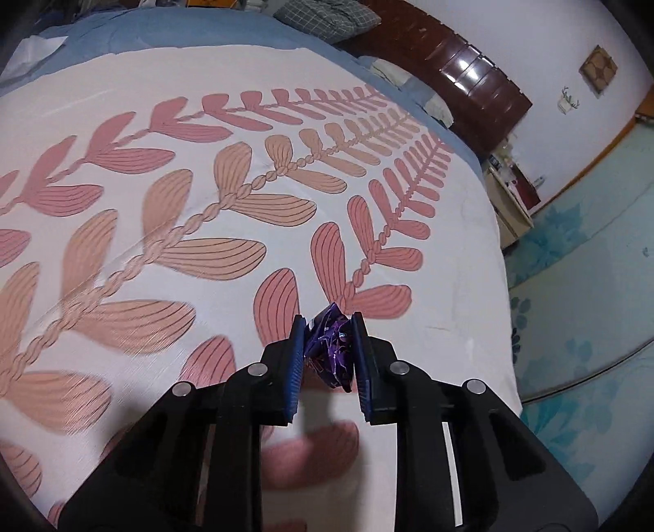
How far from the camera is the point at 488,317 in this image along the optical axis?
264 mm

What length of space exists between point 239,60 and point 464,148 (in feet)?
3.49

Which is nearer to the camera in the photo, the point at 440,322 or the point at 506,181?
the point at 440,322

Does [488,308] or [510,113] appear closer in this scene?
[488,308]

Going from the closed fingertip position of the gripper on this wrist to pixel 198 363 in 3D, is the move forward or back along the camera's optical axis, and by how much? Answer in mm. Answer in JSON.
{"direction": "back", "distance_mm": 27}

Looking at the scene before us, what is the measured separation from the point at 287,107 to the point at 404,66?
1336 millimetres

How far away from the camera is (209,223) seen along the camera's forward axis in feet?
0.50

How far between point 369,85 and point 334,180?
62.4 centimetres

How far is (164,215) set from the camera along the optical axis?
0.445 feet

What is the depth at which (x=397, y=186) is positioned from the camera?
1.080 feet

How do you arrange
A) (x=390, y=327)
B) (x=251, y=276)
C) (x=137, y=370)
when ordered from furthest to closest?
(x=390, y=327)
(x=251, y=276)
(x=137, y=370)

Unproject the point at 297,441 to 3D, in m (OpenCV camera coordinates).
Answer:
(-0.014, 0.089, 0.102)

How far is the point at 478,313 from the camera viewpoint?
256mm

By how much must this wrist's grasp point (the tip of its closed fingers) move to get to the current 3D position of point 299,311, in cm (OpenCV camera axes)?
(-1.7, -0.5, 2.0)

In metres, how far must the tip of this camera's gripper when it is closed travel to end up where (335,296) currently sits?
0.04

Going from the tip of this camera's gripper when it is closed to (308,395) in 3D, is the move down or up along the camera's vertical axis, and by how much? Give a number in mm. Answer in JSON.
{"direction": "down", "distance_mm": 36}

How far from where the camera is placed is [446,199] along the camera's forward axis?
0.40 metres

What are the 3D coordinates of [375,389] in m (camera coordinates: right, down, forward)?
(0.015, 0.039, 0.069)

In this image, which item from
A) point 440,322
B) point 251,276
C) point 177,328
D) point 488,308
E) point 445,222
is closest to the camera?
point 177,328

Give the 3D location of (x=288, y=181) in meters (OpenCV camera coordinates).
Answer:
(-0.034, -0.074, 0.215)

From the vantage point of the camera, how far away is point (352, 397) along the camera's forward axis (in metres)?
0.13

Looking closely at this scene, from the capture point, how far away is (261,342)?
127 millimetres

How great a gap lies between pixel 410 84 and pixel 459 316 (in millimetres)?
1317

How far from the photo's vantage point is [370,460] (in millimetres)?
110

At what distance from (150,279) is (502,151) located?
1748 mm

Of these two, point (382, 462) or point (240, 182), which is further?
point (240, 182)

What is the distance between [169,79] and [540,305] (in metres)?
1.43
